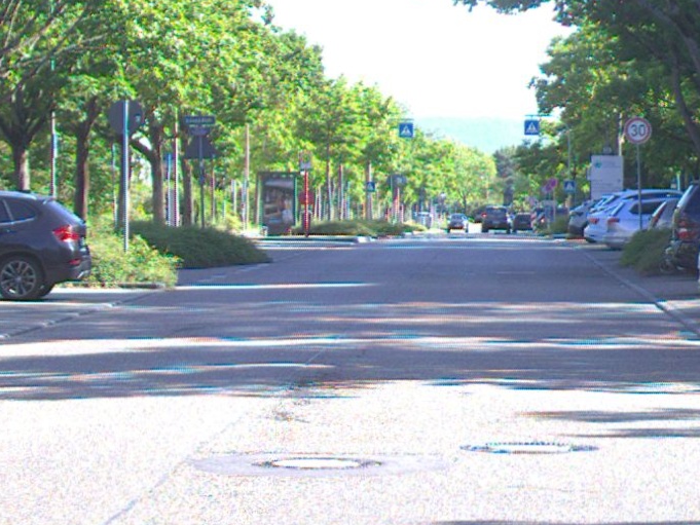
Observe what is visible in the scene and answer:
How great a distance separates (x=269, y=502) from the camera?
16.8m

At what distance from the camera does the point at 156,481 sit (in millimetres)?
17810

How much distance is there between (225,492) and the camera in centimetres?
1729

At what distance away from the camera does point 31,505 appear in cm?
1663

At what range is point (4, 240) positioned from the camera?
163 feet
